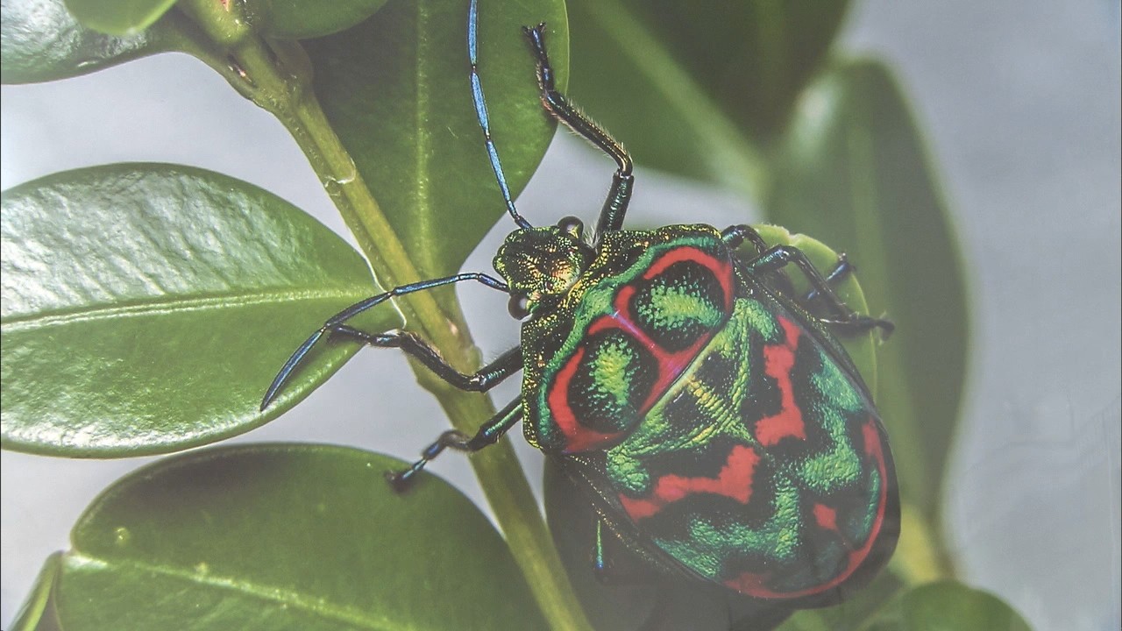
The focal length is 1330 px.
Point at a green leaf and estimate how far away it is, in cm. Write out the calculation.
Pixel: (888, 246)
Edges: (834, 67), (932, 515)
Span in the image = sqrt((932 - 834)^2 + (515 - 67)^2) = 459 px
True span: about 1.8 cm
Distance = focal length * true span / span in the image = 1330 * 1.8 / 459 = 5.2 cm
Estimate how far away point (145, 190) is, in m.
0.035
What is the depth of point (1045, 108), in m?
0.059
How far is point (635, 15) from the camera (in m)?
0.049
